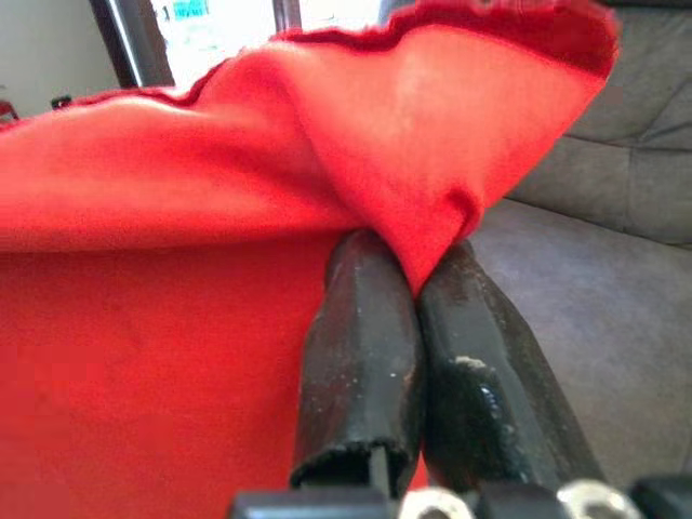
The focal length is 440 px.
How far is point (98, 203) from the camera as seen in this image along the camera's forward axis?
8.8cm

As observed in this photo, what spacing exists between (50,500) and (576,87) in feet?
0.596

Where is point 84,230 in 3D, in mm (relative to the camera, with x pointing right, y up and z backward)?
(-54, 5, -90)

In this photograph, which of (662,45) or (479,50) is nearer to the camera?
(479,50)

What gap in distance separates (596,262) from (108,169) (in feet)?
2.195

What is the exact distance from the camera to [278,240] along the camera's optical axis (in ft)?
0.326

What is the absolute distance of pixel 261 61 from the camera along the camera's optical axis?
0.272 ft

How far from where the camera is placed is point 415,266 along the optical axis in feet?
0.217

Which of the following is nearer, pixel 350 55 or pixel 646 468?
pixel 350 55

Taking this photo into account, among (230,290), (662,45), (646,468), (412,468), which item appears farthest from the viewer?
(662,45)

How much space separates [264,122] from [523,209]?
73.7 cm

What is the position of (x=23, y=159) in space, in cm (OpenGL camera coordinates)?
(-7.0, 2.1, -9.4)

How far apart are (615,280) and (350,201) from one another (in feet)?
2.045

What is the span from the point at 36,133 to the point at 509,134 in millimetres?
100

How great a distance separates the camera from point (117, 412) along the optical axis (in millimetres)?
124

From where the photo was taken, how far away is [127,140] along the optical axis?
0.090 m

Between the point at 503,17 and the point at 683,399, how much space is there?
1.649ft

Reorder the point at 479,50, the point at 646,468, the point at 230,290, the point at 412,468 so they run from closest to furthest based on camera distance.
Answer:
1. the point at 412,468
2. the point at 479,50
3. the point at 230,290
4. the point at 646,468

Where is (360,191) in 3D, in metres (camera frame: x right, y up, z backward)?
(0.003, 0.010, -0.070)

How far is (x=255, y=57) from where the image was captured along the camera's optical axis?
8.4 cm

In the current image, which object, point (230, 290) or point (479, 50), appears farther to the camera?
point (230, 290)

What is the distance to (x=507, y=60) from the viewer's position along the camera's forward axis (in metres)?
0.076

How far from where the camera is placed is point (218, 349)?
0.109 metres
